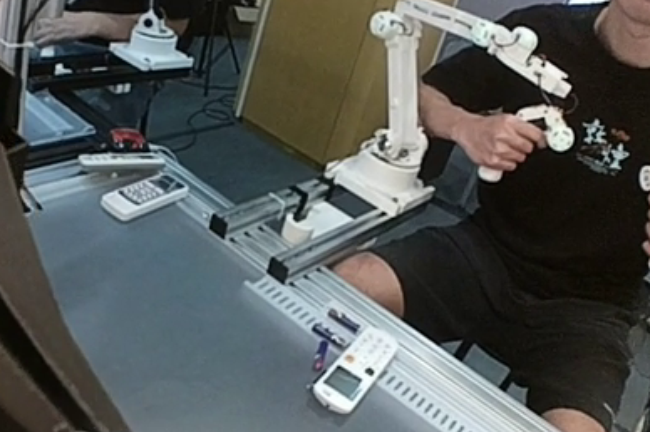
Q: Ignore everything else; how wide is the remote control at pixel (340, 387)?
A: 4.6 centimeters
